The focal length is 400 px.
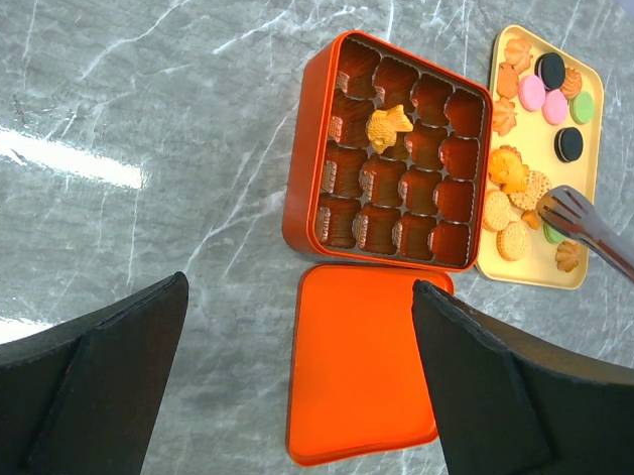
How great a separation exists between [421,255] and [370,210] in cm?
6.7

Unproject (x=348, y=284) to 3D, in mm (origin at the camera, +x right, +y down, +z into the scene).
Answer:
(30, 46, 384)

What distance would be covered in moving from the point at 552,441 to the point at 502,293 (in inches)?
18.40

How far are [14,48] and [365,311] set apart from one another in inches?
13.70

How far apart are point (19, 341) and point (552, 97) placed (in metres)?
0.605

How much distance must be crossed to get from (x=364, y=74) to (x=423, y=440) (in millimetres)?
382

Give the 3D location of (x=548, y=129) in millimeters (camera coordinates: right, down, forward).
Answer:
(307, -143, 520)

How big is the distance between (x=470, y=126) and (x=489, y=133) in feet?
0.066

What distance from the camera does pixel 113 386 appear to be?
95mm

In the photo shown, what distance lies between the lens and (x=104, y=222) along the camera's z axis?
0.289m

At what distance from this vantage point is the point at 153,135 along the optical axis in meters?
0.304

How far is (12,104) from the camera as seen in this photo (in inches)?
10.37

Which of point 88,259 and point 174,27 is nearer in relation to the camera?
point 88,259

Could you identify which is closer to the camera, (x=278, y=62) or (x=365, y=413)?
(x=278, y=62)

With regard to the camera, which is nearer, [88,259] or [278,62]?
[88,259]

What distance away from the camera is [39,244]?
0.888ft

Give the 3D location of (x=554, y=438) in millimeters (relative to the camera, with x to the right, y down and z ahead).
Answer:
(38, 32, 62)

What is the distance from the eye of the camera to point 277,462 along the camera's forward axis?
35.4cm

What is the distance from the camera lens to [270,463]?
13.82 inches

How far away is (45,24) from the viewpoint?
27.2 cm

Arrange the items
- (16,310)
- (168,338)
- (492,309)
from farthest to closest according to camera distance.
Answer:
(492,309), (16,310), (168,338)

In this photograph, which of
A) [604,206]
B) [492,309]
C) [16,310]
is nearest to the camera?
[16,310]

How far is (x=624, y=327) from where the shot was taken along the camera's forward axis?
24.41 inches
